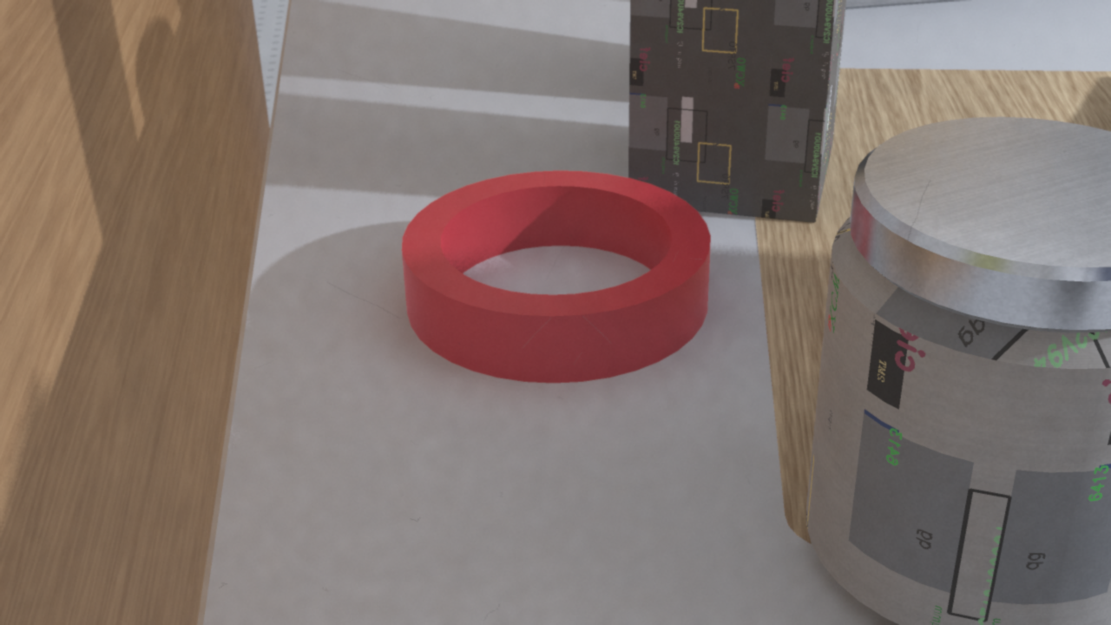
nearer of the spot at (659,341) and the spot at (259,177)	spot at (659,341)
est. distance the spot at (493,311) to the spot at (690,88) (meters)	0.132
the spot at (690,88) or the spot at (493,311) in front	spot at (493,311)
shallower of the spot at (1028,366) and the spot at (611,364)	spot at (1028,366)
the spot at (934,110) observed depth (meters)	0.594
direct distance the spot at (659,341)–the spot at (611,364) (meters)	0.017
